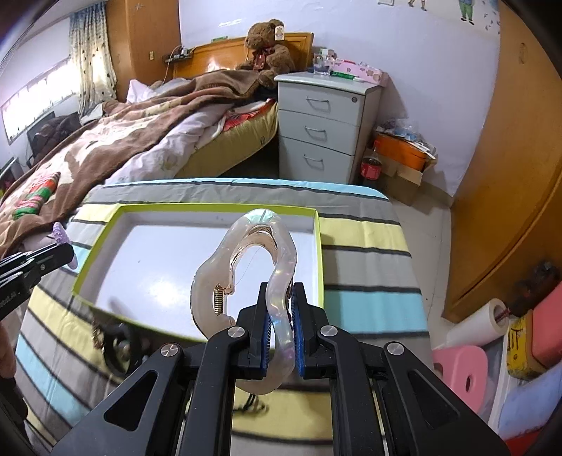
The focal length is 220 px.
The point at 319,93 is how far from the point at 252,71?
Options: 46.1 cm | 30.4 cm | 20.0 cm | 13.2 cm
46.1 cm

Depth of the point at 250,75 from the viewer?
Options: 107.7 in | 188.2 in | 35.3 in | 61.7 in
35.3 in

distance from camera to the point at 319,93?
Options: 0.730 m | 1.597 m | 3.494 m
0.730 m

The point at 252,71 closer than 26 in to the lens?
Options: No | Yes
No

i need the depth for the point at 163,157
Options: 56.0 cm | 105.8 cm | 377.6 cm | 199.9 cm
56.0 cm

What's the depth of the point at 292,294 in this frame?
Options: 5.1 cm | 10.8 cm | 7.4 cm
10.8 cm

